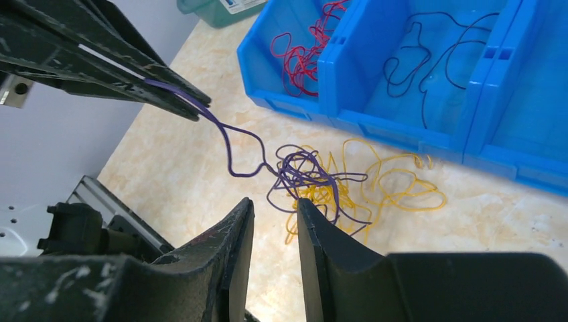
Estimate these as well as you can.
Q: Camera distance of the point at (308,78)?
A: 18.4 inches
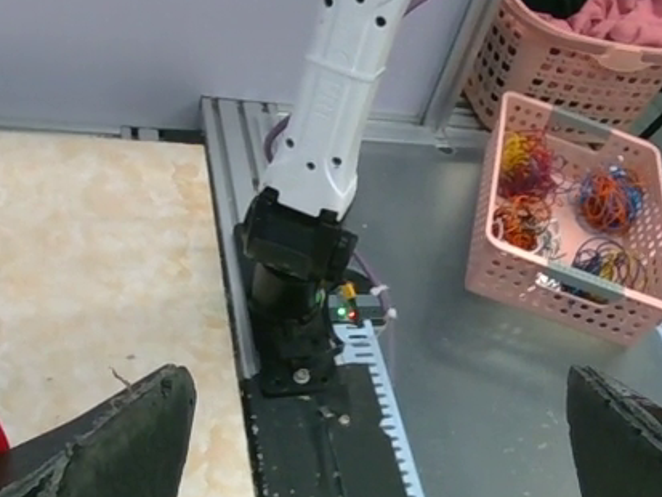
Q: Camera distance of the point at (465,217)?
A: 31.8 inches
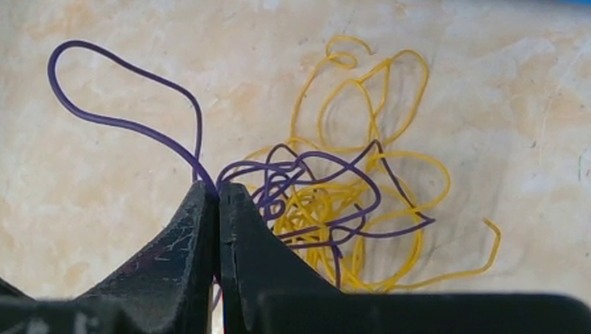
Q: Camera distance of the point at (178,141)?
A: 14.7 inches
